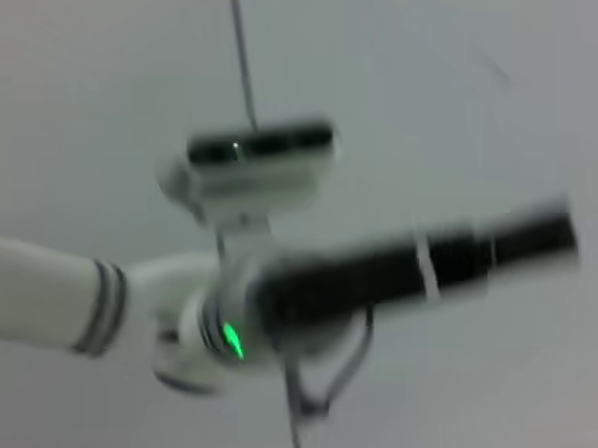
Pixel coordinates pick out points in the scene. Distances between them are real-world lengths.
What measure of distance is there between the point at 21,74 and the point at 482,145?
41.3cm

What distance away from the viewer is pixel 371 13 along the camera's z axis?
0.778 metres

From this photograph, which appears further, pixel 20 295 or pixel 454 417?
pixel 454 417

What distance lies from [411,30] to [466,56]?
0.055 meters

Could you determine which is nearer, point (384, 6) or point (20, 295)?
point (20, 295)

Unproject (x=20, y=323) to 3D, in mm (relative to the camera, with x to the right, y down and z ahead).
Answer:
(-158, 57, 487)

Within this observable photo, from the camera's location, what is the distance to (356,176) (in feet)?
2.541

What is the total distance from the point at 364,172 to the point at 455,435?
0.254 m

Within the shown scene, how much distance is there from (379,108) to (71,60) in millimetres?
275

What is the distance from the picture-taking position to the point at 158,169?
761 mm

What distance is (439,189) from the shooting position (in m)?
0.780

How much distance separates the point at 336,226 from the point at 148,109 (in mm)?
197

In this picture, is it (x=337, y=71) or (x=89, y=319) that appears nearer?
(x=89, y=319)

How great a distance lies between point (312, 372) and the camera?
77.8 centimetres

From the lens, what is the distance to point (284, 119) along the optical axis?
77.0 cm

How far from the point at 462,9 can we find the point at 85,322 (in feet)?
1.526

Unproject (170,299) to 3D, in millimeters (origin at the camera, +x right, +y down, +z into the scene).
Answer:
(-79, 47, 529)

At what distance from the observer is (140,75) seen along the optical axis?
76.1 centimetres

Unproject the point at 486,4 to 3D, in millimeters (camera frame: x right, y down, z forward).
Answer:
(170, -198, 786)

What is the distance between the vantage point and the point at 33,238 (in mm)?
752

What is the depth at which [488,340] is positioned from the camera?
2.572 feet
